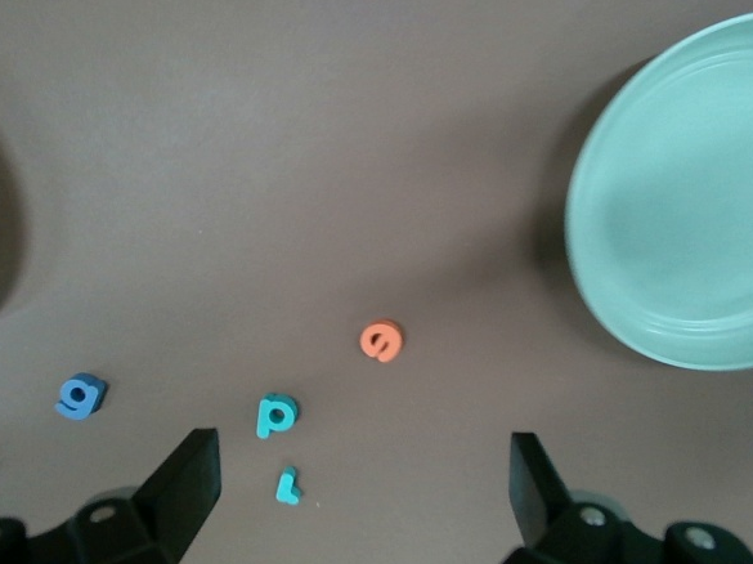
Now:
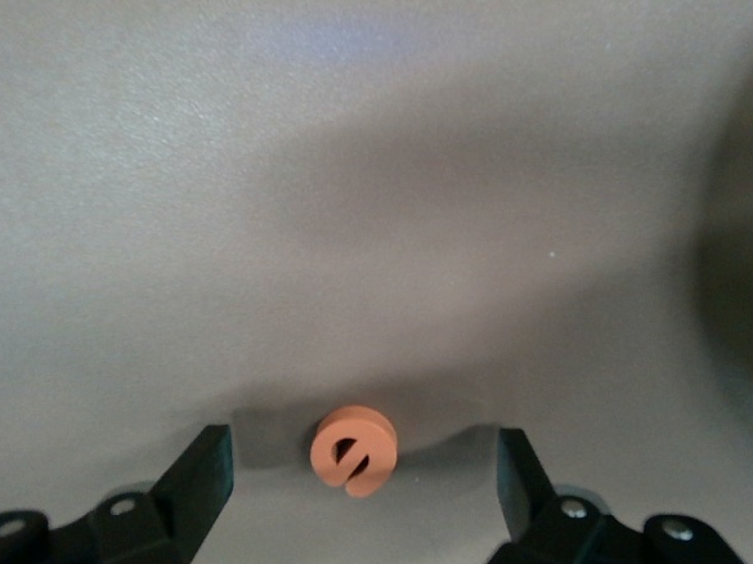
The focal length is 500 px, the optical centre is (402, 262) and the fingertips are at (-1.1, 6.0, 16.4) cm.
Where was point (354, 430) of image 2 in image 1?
[382, 330]
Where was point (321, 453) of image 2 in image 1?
[365, 339]
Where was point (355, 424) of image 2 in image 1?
[383, 327]
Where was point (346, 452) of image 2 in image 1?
[377, 339]
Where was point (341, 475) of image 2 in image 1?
[374, 351]
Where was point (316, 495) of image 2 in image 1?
[359, 357]
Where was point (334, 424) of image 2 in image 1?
[372, 327]
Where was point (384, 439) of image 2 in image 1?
[397, 336]
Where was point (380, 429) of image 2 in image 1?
[395, 331]
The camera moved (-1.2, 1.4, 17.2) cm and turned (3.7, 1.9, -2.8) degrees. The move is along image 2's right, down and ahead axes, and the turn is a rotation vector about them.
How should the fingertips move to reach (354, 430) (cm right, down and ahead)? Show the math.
Match in image 1: (382, 330)
Lens distortion: small
Corrected for the turn = (382, 330) rotated by (-3.7, -1.9, 2.8) degrees = (361, 362)
Shift in y = 362 - 430 = -68 px
Pixels from centre = 362 - 262 = 100 px
Depth = (focal length * move down - pixels from centre * move ahead) / shift = (500 * 1.4 - 100 * 17.2) / (-68) = (700 - 1720) / (-68) = -1020 / (-68) = 15.0 cm
Right of the camera = (x - centre x) * depth / focal length = (354 - 402) * 15.0 / 500 = -1.4 cm
Down from the camera = (y - centre y) * depth / focal length = (430 - 262) * 15.0 / 500 = 5.0 cm
Offset = (right, down, depth) - fingertips = (-1.4, 5.0, 15.0) - (-1.1, 6.0, 16.4) = (-0.3, -1.0, -1.4) cm
If I closed now, would that point be between the fingertips? maybe
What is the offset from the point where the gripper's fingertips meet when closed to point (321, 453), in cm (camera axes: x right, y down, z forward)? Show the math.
Match in image 1: (365, 339)
Lens distortion: small
Corrected for the turn = (365, 339) rotated by (-3.7, -1.9, 2.8) degrees = (343, 370)
Shift in y = 370 - 453 = -83 px
Pixels from centre = 370 - 262 = 108 px
Depth = (focal length * move down - pixels from centre * move ahead) / shift = (500 * 1.4 - 108 * 17.2) / (-83) = (700 - 1857.6) / (-83) = -1157.6 / (-83) = 13.9 cm
Right of the camera = (x - centre x) * depth / focal length = (321 - 402) * 13.9 / 500 = -2.3 cm
Down from the camera = (y - centre y) * depth / focal length = (453 - 262) * 13.9 / 500 = 5.3 cm
Offset = (right, down, depth) - fingertips = (-2.3, 5.3, 13.9) - (-1.1, 6.0, 16.4) = (-1.2, -0.7, -2.5) cm
If I closed now, would that point be between the fingertips? yes
